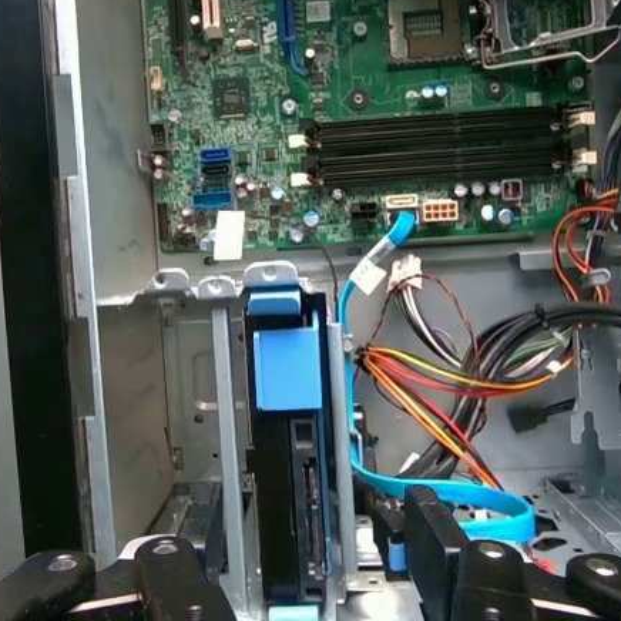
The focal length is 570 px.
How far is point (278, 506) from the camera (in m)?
0.19
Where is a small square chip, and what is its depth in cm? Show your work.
Location: (230, 90)
Opposite edges: (231, 79), (231, 117)
Apparent size = 117 − 79 = 38 px
Actual size ≈ 2.2 cm
Distance = focal length × actual size / apparent size = 570 × 2.2 / 38 = 33.0 cm
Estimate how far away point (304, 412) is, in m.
0.19
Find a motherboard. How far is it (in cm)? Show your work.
Location: (341, 83)
Opposite edges: (148, 94), (588, 94)
Apparent size = 588 − 148 = 440 px
Actual size ≈ 24.8 cm
Distance = focal length × actual size / apparent size = 570 × 24.8 / 440 = 32.1 cm
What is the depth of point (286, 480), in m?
0.19
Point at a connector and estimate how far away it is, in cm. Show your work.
Location: (442, 208)
Opposite edges: (422, 211), (459, 211)
Apparent size = 459 − 422 = 37 px
Actual size ≈ 2.0 cm
Distance = focal length × actual size / apparent size = 570 × 2.0 / 37 = 30.8 cm
